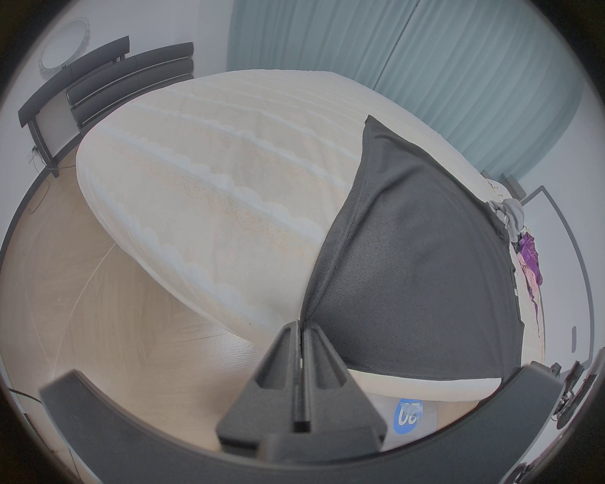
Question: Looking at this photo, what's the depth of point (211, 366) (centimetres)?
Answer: Depth: 37.2 cm.

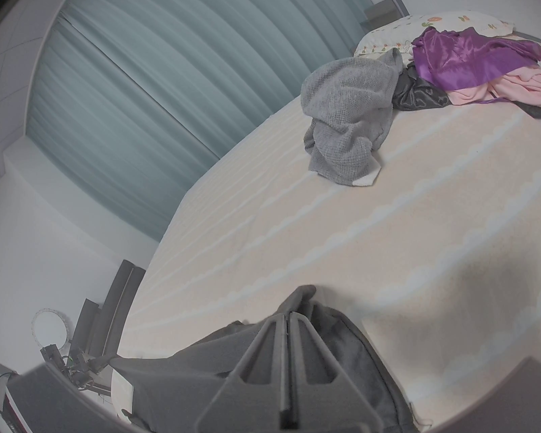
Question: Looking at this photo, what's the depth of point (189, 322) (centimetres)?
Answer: Depth: 28.0 cm.

